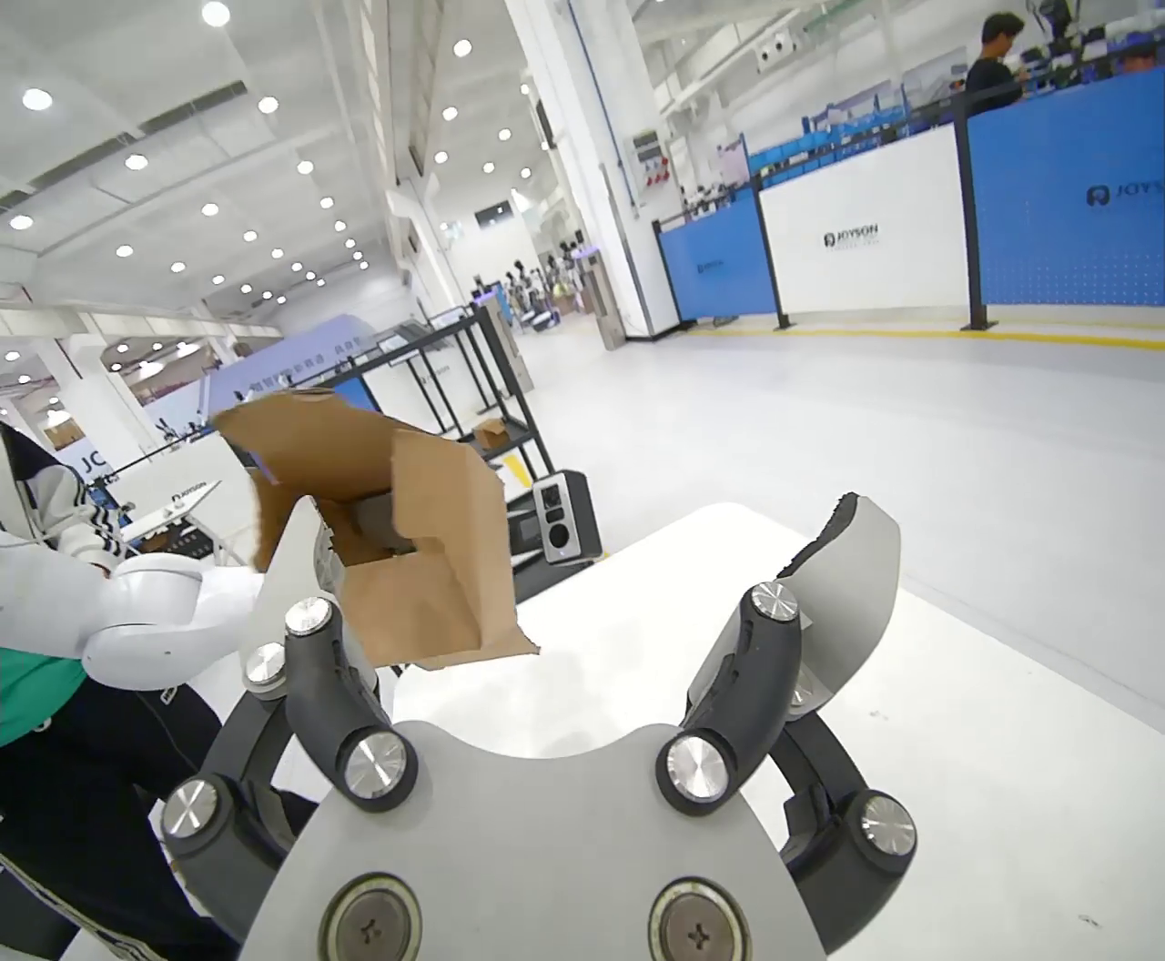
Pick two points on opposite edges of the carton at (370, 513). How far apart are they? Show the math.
Physical size ≈ 9.7 cm
Edges: (348, 405), (402, 664)
Size in the image = √((402 - 348)² + (664 - 405)²) = 265 px
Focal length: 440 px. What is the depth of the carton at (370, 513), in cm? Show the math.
Distance = focal length × physical size / size in the image = 440 × 9.7 / 265 = 16.1 cm
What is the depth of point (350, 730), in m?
0.067
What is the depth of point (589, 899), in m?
0.047
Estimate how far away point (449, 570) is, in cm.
16.5
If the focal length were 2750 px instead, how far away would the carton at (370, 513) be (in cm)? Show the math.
Distance = focal length × physical size / size in the image = 2750 × 9.7 / 265 = 100.7 cm
